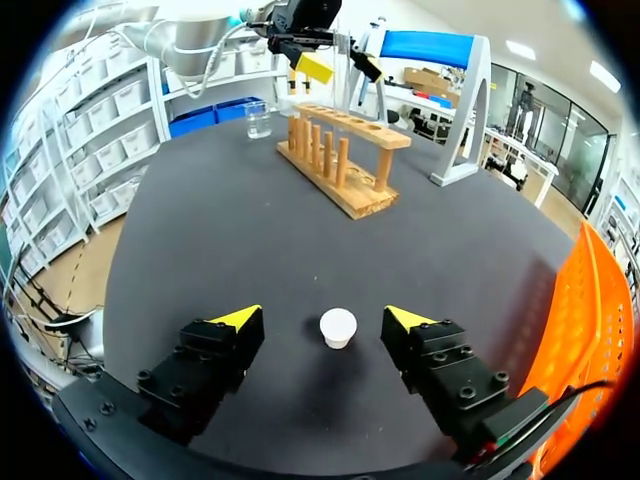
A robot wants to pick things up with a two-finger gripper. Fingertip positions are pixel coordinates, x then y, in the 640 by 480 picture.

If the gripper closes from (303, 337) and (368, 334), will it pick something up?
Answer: Yes

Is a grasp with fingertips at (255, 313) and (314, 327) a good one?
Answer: No

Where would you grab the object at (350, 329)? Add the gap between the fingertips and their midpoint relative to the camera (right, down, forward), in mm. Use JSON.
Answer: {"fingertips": [[304, 329], [368, 339]], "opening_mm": 43, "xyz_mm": [8, 67, 128]}

